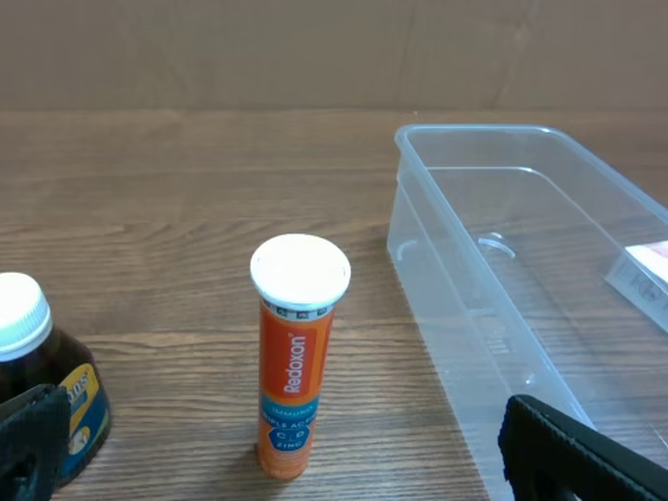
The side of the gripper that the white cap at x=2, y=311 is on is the left.
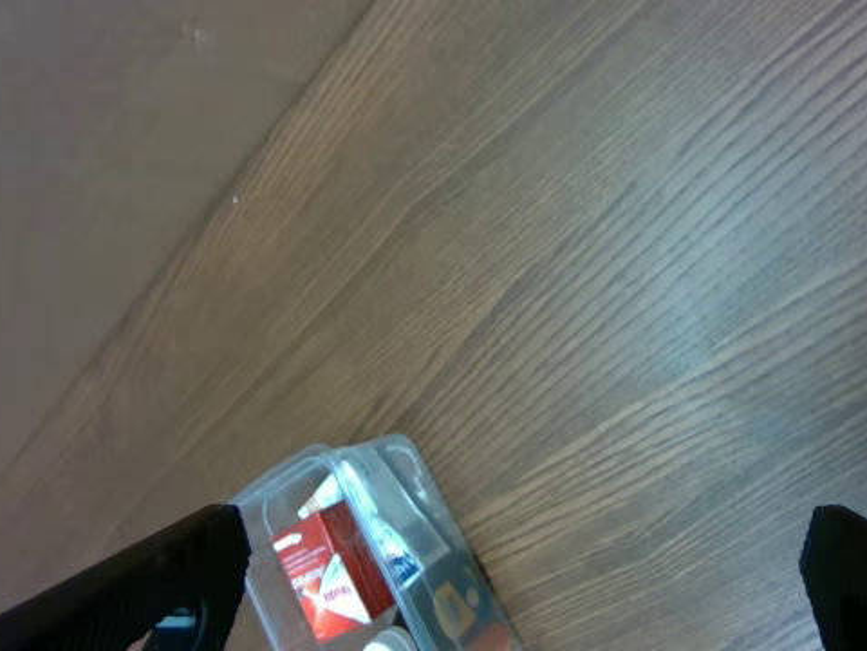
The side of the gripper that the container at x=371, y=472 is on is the left.
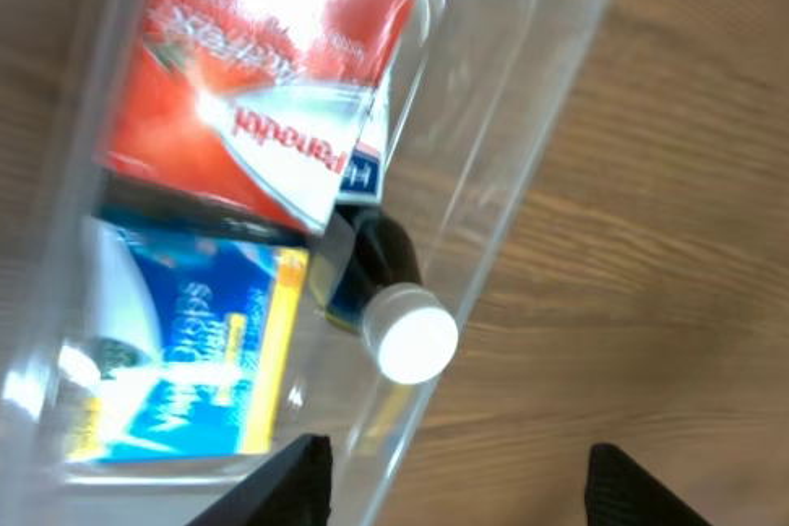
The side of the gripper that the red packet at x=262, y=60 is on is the left.
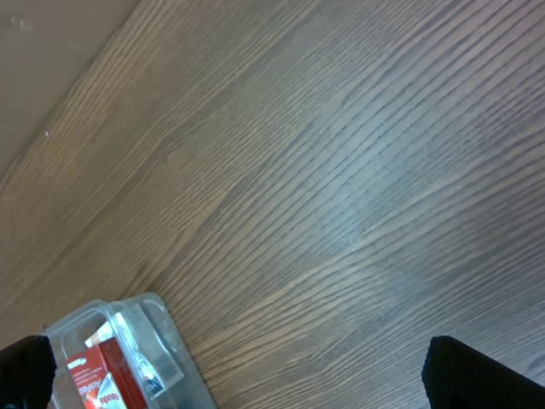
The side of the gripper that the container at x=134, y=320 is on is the left.
